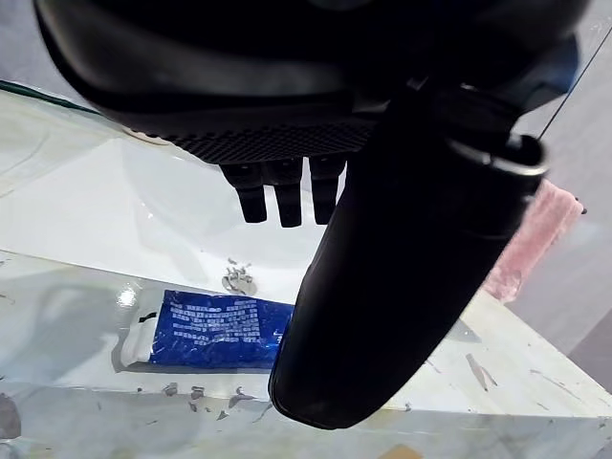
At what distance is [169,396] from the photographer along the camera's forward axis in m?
0.127

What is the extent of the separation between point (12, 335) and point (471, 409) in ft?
0.907

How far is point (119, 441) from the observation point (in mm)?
127

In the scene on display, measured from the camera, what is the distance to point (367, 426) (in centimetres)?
16.8

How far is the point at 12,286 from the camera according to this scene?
13.6 cm

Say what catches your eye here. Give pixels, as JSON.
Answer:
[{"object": "tube", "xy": [216, 330]}]

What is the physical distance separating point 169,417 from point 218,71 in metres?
0.143

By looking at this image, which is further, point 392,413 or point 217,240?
point 217,240

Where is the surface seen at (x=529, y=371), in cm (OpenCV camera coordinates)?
(23.2, 14.4, 32.3)

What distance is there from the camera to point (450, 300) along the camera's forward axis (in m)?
0.053

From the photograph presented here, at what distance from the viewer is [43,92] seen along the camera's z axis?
420 millimetres

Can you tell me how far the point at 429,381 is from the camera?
0.228 metres

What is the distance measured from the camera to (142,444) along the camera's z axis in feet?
0.431

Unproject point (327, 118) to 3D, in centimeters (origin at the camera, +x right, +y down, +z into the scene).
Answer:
(0.1, -2.4, 5.7)

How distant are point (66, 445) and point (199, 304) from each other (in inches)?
3.06

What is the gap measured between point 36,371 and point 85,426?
0.099ft

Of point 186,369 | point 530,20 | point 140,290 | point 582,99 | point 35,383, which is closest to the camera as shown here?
point 530,20

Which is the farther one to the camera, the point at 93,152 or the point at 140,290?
the point at 93,152
